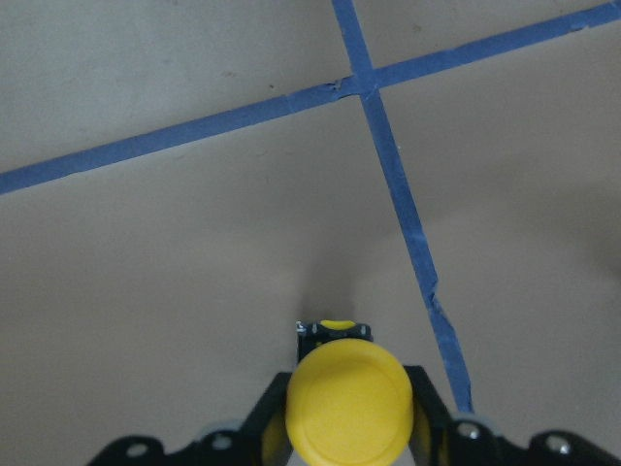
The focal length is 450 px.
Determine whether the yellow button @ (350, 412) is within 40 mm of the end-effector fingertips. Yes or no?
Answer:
Yes
